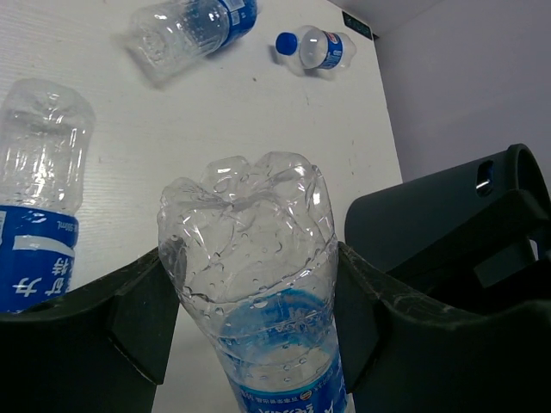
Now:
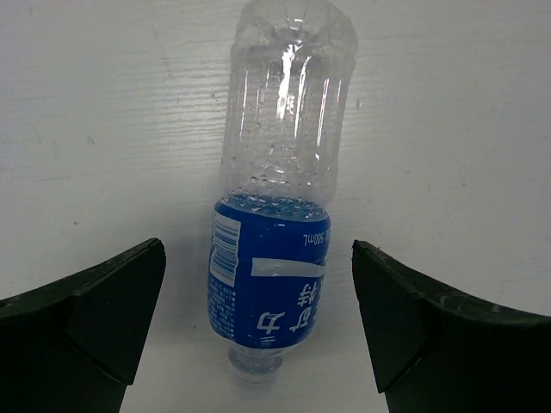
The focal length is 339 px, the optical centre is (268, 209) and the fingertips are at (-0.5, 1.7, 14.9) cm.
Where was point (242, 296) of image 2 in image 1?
[4, 266]
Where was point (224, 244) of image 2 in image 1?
out of view
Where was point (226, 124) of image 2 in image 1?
out of view
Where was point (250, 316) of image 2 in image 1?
[10, 282]
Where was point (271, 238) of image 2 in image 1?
[31, 222]
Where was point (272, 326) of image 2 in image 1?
[30, 289]
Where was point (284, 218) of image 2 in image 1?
[42, 209]
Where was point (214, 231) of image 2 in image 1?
out of view
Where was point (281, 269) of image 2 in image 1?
[38, 245]
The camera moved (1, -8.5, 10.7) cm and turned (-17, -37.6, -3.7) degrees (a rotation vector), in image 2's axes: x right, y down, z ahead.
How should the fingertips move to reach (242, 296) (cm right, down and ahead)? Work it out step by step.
Same point in image 1: (4, 266)
Lens distortion: small
Without the rotation = (4, 266) rotated by (17, 37.6, 3.7) degrees = (268, 153)
Disparity in y = 153 − 296 = -143 px
Pixels from centre = 153 − 209 = -56 px
Depth = (focal length × move down − pixels from centre × move ahead) ÷ disparity = (339 × (-8.5) − (-56) × 10.7) ÷ (-143) = (-2881.5 − (-599.2)) ÷ (-143) = -2282.3 ÷ (-143) = 16.0 cm
Right of the camera = (x − centre x) × depth ÷ focal length = (242 − 268) × 16.0 ÷ 339 = -1.2 cm
Down from the camera = (y − centre y) × depth ÷ focal length = (296 − 209) × 16.0 ÷ 339 = 4.1 cm
From the fingertips = (right, down, depth) − fingertips = (-1.2, 4.1, 16.0) − (-0.5, 1.7, 14.9) = (-0.7, 2.4, 1.1) cm
Would closing now pinch that exact spot? no
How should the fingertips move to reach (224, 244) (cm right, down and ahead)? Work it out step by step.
Same point in image 1: out of view, so can't triangulate
Depth ≈ 16.3 cm
Right of the camera = (x − centre x) × depth ÷ focal length = (224 − 268) × 16.3 ÷ 339 = -2.1 cm
Down from the camera = (y − centre y) × depth ÷ focal length = (244 − 209) × 16.3 ÷ 339 = 1.7 cm
From the fingertips = (right, down, depth) − fingertips = (-2.1, 1.7, 16.3) − (-0.5, 1.7, 14.9) = (-1.6, 0.0, 1.4) cm
Would closing now pinch that exact spot? maybe
